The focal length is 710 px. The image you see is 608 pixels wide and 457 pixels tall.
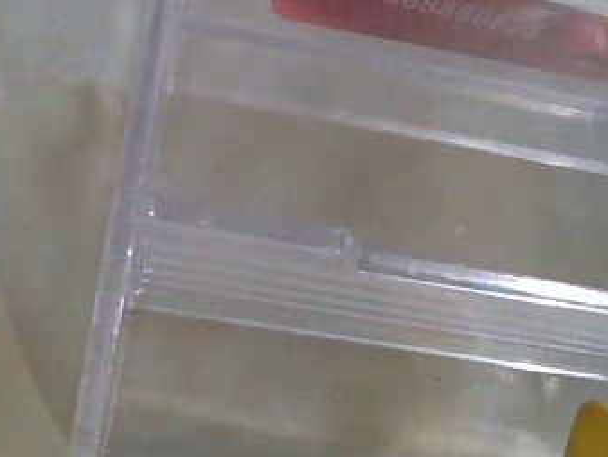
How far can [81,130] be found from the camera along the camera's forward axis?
0.116m

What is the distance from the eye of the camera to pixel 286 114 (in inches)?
4.86

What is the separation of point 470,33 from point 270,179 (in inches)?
1.75

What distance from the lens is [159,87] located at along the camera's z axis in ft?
0.388

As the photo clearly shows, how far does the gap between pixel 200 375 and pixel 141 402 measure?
1.1cm

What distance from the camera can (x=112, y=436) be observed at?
12.2cm

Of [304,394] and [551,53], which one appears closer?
[551,53]

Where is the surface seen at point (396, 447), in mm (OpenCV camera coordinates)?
(16, 39, 133)

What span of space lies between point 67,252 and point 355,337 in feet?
0.173

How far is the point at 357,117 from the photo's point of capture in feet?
0.414

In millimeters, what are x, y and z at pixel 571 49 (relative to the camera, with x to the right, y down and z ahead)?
(34, -23, 93)

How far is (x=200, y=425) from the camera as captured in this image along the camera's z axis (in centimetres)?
12.5

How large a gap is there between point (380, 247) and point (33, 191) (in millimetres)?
61

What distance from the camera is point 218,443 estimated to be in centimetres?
12.6

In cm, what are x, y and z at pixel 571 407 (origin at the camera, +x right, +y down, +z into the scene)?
(4.9, 3.3, 13.9)

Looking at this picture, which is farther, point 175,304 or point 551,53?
point 175,304

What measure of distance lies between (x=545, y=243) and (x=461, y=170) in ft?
0.070

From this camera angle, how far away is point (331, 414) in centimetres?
13.0

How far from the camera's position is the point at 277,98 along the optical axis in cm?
12.3

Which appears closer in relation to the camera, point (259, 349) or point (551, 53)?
point (551, 53)
